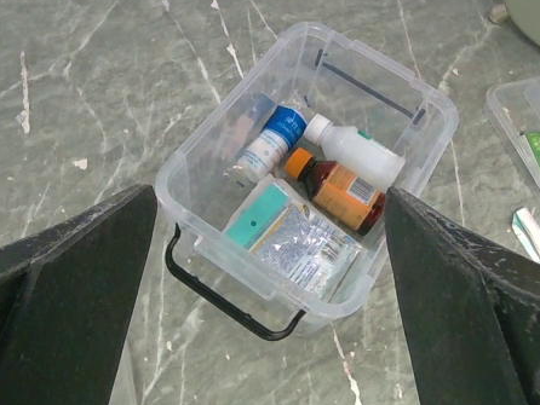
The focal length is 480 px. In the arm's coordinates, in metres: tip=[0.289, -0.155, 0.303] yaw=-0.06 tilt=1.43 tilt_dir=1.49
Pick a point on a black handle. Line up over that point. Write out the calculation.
Black handle: at (243, 318)
Going straight down, the gripper lands at: (233, 345)
Error right in the image ≈ 0.004 m
Error up in the image ≈ 0.008 m
Image right, in the arm's axes = (cos(yaw), sin(yaw)) = (cos(-0.06), sin(-0.06)) = (0.998, -0.060)
Image up, in the arm's axes = (-sin(yaw), cos(yaw)) = (0.060, 0.998)
Move = error right * image right + error up * image up = 0.004 * (0.998, -0.060) + 0.008 * (0.060, 0.998) = (0.004, 0.008) m
New position = tip + move = (0.289, -0.155) + (0.004, 0.008) = (0.293, -0.147) m
Distance to move = sqrt(0.004^2 + 0.008^2) = 0.009 m
Lined up to begin with (within 0.02 m)? 0.009 < 0.02, so yes
